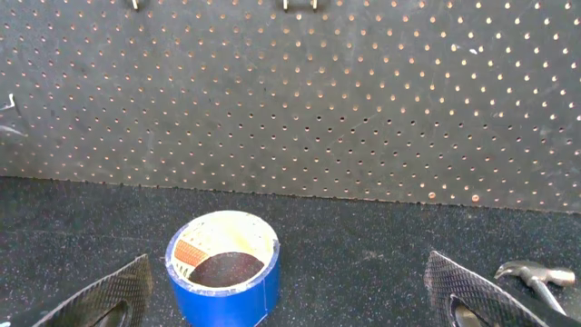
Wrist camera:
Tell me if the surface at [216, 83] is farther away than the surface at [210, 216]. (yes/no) Yes.
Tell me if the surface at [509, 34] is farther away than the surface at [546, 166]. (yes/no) No.
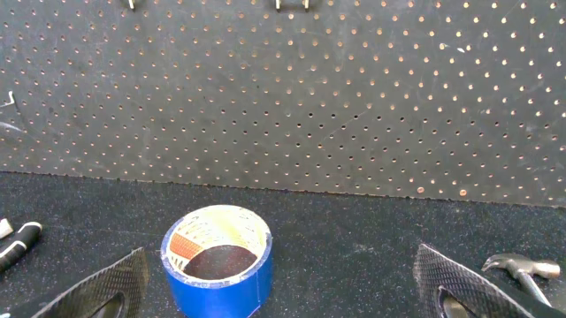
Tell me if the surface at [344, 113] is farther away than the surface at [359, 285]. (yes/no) Yes.
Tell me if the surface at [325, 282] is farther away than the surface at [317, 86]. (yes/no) No.
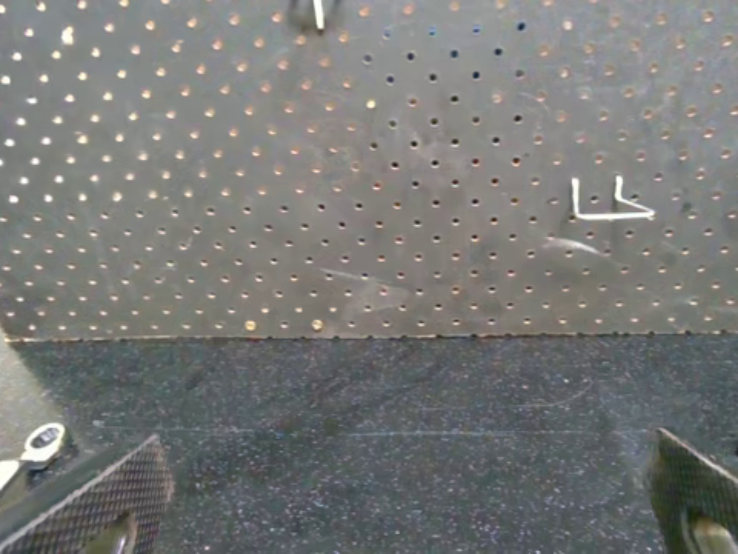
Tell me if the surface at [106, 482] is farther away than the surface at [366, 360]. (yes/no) No.
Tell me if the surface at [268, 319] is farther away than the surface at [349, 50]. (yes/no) Yes.
